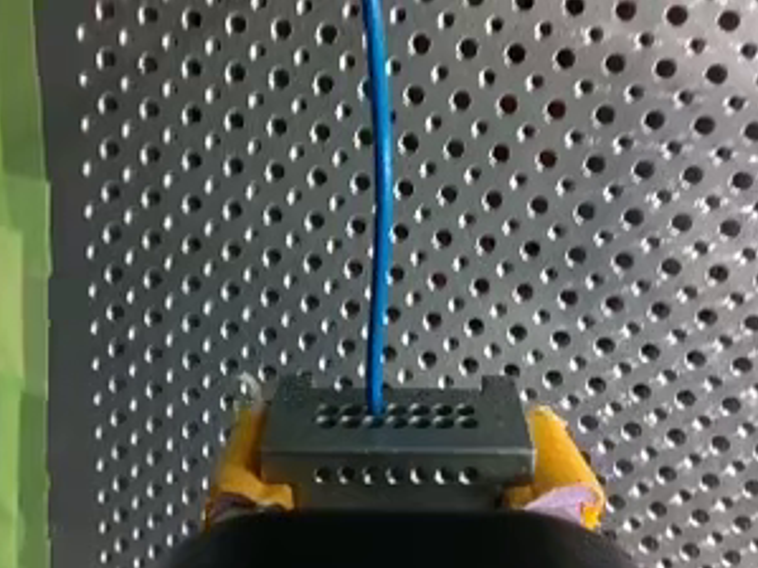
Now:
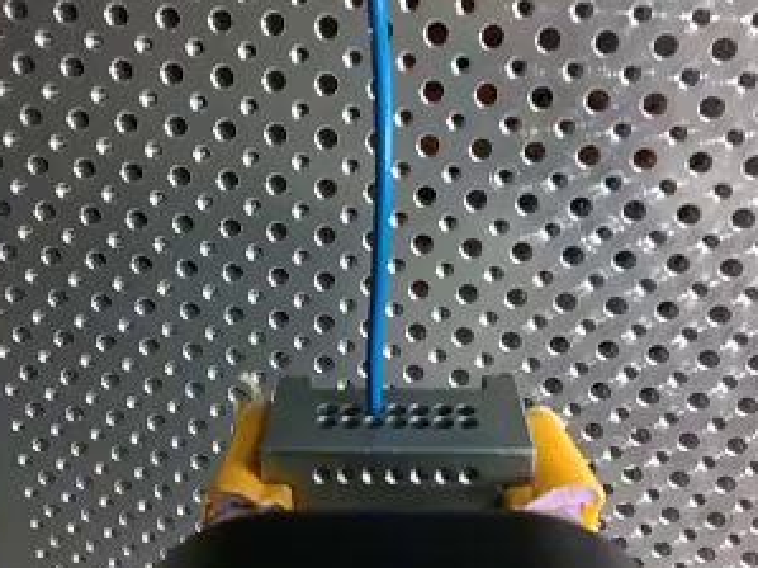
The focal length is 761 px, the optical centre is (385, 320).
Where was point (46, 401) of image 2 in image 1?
[132, 506]
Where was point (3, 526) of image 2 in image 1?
out of view
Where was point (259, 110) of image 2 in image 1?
[339, 290]
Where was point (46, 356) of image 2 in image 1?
[137, 468]
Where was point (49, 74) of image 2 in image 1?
[172, 251]
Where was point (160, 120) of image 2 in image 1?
[258, 292]
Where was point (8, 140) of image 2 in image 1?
[131, 297]
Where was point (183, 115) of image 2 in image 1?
[277, 289]
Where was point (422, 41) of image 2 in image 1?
[474, 250]
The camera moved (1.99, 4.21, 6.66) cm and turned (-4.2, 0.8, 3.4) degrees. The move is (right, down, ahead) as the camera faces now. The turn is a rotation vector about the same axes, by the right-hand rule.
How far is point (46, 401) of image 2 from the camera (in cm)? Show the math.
Match in image 1: (132, 506)
Lens distortion: small
Corrected for the turn = (132, 506) rotated by (4.2, -0.8, -3.4) degrees = (134, 463)
Shift in x = 134 − 46 = 88 px
Pixels from centre = 134 − 385 = -251 px
Depth = (focal length × move right − pixels from centre × move ahead) / shift = (761 × 1.99 − (-251) × 6.66) / 88 = (1514.39 − (-1671.66)) / 88 = 3186.05 / 88 = 36.2 cm
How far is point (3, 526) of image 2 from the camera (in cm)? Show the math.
Match in image 1: out of view, so can't triangulate
Estimated depth ≈ 40.3 cm
